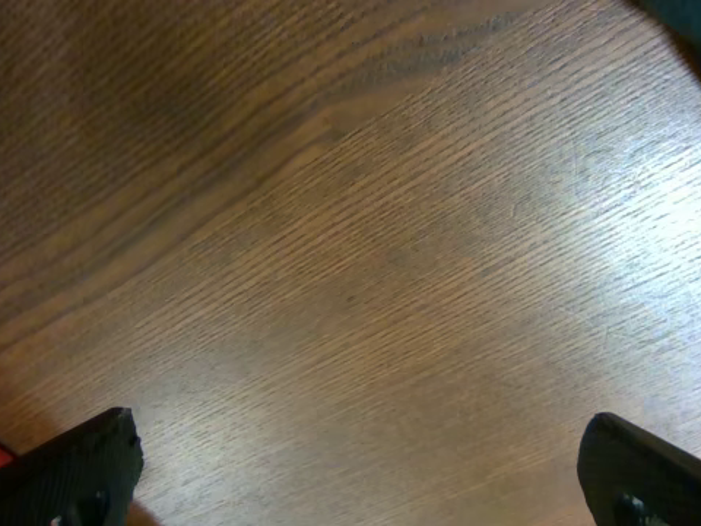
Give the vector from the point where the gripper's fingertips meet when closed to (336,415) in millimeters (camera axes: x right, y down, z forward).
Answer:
(-8, 34, 119)

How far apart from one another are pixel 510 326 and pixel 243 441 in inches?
5.19

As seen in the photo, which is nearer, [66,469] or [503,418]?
[66,469]

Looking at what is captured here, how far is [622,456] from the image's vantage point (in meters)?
0.080

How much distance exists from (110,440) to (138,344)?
0.119 metres

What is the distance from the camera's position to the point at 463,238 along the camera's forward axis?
0.572 feet

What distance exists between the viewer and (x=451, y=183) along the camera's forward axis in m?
0.165

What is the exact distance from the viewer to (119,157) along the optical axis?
16.1cm

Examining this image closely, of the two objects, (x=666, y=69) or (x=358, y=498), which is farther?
(x=358, y=498)

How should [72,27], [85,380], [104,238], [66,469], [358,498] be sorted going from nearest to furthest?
[66,469]
[72,27]
[104,238]
[85,380]
[358,498]

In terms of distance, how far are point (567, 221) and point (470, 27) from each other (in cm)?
7.6

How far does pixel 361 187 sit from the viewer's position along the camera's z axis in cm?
16.6

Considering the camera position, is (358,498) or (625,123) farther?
(358,498)

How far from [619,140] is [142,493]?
0.262m

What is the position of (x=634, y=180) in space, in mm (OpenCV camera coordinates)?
(100, -29, 164)

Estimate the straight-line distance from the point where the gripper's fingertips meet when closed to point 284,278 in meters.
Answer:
0.095

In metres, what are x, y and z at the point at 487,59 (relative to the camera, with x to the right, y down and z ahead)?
(0.043, -0.064, 0.147)

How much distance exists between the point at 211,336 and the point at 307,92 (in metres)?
0.104

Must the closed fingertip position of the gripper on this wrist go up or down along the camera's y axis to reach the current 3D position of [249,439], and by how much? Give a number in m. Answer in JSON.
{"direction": "down", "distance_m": 0.047}

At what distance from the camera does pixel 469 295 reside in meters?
0.186

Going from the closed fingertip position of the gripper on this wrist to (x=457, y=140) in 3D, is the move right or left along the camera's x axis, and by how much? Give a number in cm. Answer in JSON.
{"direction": "right", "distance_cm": 3.5}

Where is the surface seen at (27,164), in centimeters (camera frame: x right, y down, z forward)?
(-11.1, -3.4, 16.3)

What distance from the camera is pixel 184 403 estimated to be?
21.1 centimetres

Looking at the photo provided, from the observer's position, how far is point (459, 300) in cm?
18.6

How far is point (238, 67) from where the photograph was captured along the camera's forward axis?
14.8 cm

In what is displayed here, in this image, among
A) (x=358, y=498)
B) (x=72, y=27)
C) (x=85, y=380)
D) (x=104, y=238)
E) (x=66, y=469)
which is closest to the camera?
(x=66, y=469)

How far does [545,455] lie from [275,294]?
0.501 ft
